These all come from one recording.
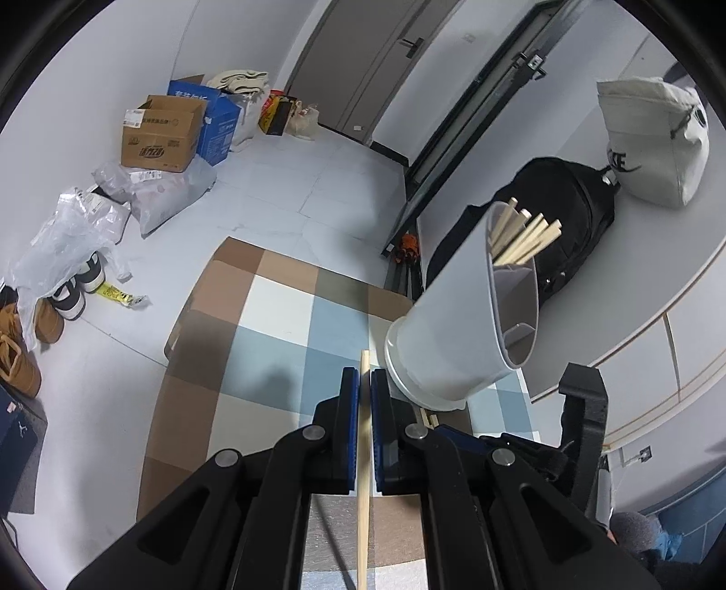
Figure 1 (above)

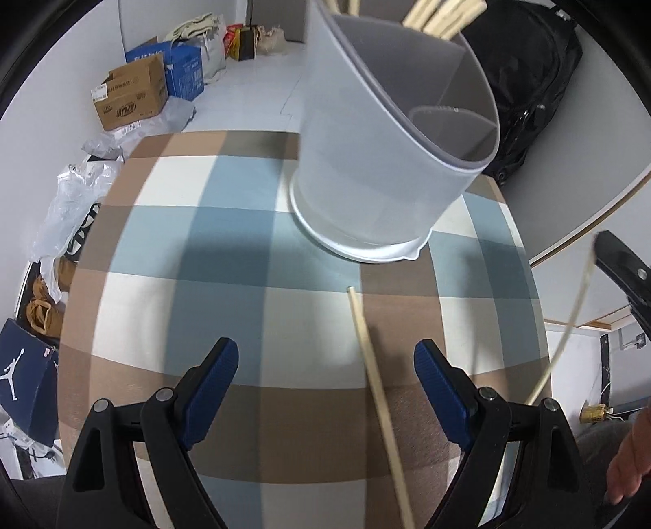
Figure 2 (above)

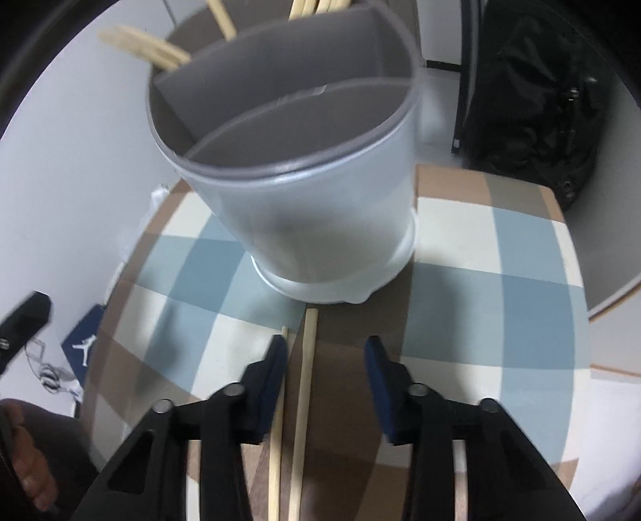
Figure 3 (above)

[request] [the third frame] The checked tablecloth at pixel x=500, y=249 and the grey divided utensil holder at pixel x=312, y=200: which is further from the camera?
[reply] The checked tablecloth
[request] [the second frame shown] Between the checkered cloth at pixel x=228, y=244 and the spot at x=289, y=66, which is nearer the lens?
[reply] The checkered cloth at pixel x=228, y=244
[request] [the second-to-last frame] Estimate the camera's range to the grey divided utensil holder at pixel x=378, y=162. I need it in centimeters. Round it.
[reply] 9 centimetres
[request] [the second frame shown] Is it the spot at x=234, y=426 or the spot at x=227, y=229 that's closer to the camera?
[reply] The spot at x=234, y=426
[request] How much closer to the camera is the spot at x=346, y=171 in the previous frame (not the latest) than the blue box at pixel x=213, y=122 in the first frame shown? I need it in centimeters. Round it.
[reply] 67 centimetres
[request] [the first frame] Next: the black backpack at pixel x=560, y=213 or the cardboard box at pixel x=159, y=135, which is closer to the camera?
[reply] The black backpack
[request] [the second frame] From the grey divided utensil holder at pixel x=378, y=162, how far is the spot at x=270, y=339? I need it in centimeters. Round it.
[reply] 11 centimetres
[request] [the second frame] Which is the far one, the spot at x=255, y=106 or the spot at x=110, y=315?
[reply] The spot at x=255, y=106
